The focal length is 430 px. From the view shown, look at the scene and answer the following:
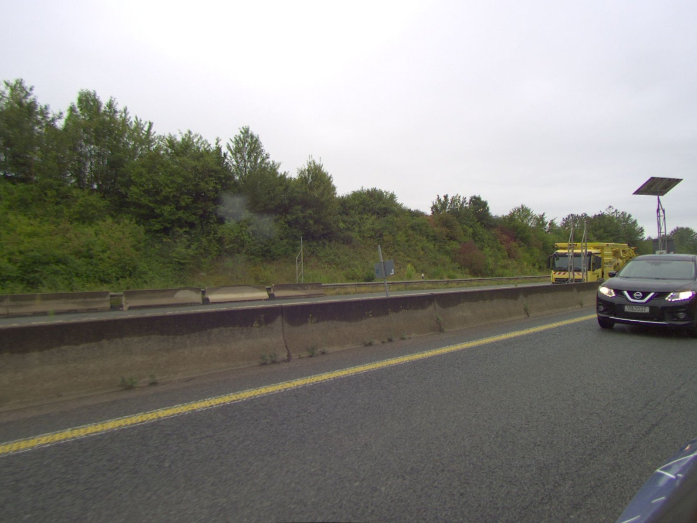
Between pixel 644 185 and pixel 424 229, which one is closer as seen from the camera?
pixel 644 185

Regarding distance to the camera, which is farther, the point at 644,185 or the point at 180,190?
the point at 180,190

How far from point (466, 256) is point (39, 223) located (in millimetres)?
42696

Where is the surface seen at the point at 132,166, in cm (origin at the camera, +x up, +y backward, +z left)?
(663, -3027, 1559)

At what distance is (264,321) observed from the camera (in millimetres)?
6394

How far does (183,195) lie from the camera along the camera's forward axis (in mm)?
30775

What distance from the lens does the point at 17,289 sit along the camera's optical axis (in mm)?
19802

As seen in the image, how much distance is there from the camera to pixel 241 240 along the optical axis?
34.5m

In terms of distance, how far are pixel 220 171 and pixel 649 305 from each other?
3015 cm

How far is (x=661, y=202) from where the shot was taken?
2823cm

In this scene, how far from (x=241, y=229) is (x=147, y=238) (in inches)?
288

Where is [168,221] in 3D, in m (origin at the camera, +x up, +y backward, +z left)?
(2.81, -30.73, 13.09)

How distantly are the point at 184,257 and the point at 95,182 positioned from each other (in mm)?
10144

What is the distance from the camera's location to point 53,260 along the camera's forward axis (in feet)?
75.6

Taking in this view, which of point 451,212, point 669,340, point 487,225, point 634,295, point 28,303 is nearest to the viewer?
point 669,340

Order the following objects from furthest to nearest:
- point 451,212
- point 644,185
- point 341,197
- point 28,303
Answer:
point 451,212 > point 341,197 > point 644,185 > point 28,303

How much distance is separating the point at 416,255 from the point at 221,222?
22.2 metres

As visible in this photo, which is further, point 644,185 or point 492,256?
point 492,256

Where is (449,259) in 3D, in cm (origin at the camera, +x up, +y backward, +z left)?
(19, -5129, -1170)

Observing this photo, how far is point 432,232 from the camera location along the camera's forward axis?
53.2 meters

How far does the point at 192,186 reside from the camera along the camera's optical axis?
31.2 meters

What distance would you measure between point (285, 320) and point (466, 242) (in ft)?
163

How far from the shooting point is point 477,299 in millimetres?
10466
